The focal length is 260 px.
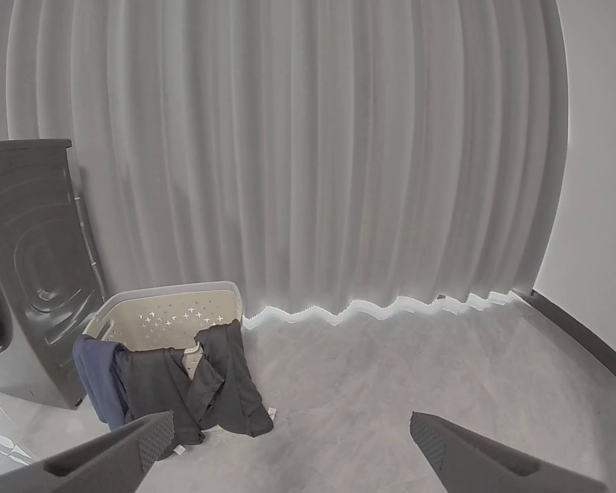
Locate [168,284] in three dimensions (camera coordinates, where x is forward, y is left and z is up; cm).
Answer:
(103.2, 61.6, -15.5)

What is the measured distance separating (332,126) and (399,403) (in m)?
0.96

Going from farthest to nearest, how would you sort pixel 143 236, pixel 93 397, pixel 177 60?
pixel 143 236 > pixel 177 60 > pixel 93 397

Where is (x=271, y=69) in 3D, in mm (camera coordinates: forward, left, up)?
(828, 116, 634)

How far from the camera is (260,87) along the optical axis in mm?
837

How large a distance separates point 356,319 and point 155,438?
113.0 centimetres

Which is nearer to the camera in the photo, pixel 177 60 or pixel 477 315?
pixel 177 60

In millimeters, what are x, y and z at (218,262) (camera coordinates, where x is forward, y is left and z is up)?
(1017, 364, -59)

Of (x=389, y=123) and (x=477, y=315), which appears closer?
(x=389, y=123)

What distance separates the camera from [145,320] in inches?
25.67

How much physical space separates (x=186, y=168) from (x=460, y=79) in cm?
111.2

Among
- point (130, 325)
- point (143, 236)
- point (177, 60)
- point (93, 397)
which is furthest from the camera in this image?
point (143, 236)

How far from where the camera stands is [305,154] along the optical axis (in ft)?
3.04

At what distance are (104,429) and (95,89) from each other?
1.22m

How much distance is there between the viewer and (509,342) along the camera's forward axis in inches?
37.48

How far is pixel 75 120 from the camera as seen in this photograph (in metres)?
0.71

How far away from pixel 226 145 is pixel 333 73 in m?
0.47

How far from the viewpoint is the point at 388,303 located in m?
1.18

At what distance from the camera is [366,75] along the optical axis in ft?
2.83

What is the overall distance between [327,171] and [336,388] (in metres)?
0.78

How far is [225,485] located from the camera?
422mm

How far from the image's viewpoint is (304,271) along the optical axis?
42.15 inches

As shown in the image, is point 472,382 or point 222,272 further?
point 222,272
